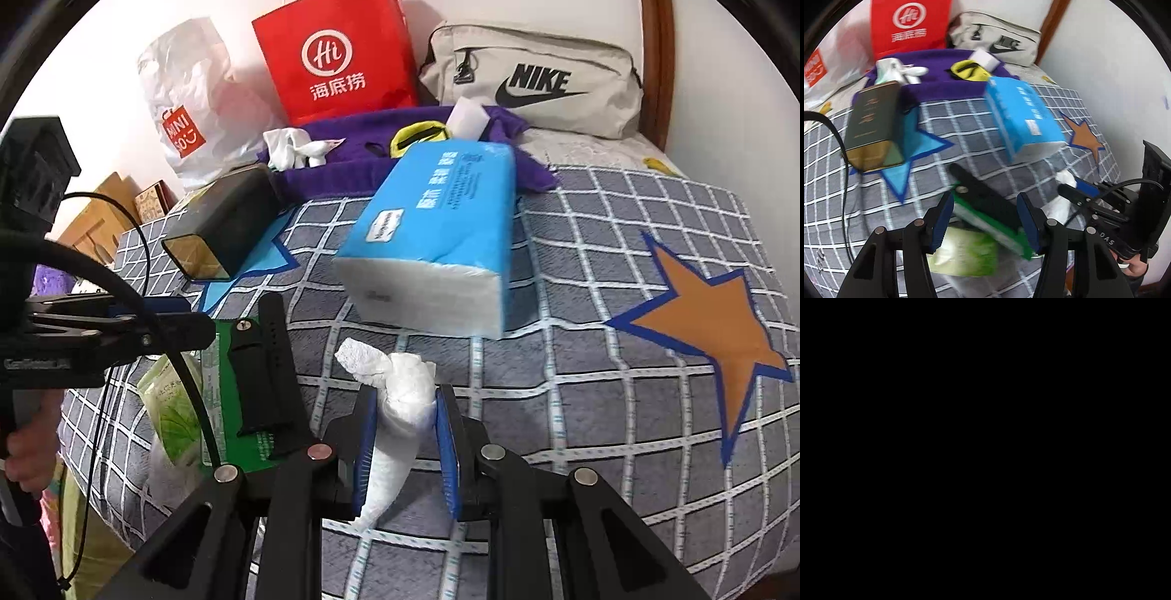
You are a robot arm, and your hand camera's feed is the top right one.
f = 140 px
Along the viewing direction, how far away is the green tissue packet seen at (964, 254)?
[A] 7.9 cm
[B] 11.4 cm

[B]

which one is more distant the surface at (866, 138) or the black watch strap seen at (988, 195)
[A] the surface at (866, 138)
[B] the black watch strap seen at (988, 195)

[B]

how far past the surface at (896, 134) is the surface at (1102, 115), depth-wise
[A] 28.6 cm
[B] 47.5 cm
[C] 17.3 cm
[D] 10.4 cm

[A]

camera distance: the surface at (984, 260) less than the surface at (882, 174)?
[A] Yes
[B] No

[A]

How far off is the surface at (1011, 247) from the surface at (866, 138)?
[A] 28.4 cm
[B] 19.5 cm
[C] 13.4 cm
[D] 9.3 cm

[B]

